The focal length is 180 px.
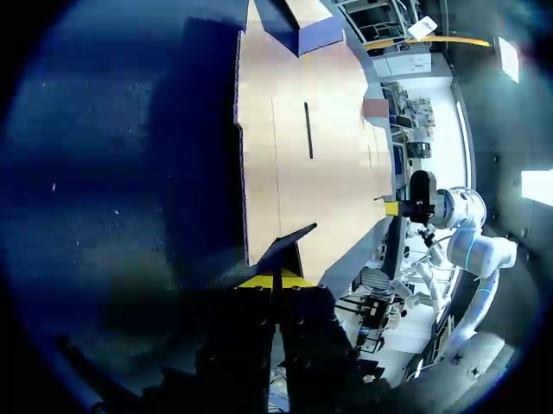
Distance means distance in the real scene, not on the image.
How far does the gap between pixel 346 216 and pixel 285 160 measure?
10.0cm

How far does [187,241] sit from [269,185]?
0.156ft

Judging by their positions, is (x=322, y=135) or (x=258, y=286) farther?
(x=322, y=135)

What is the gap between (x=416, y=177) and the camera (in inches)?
12.21

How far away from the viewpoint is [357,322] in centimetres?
360.8

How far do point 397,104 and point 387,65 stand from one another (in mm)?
1022

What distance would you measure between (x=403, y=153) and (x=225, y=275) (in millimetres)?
4540

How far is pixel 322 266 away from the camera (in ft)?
0.45

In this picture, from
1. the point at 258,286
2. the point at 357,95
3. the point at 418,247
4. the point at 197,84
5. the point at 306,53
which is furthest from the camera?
the point at 418,247

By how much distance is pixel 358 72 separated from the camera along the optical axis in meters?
0.25

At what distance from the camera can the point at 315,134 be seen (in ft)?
0.41

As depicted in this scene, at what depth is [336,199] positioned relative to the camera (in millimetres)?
150

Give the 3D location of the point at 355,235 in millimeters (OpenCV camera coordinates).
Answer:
(88, 37, 192)

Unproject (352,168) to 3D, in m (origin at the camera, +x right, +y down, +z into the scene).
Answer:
(0.079, -0.036, 0.182)

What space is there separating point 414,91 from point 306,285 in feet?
17.80

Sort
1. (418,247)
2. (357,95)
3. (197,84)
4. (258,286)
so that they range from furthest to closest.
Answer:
(418,247)
(357,95)
(258,286)
(197,84)

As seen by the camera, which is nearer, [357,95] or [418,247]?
[357,95]

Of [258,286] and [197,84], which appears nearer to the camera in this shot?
[197,84]

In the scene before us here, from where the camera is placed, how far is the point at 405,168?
3.39 m

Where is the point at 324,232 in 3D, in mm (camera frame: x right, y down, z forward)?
(35, 23, 135)

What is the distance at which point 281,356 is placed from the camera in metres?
0.11

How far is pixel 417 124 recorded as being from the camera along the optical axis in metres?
3.25

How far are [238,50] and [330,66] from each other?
0.14 m
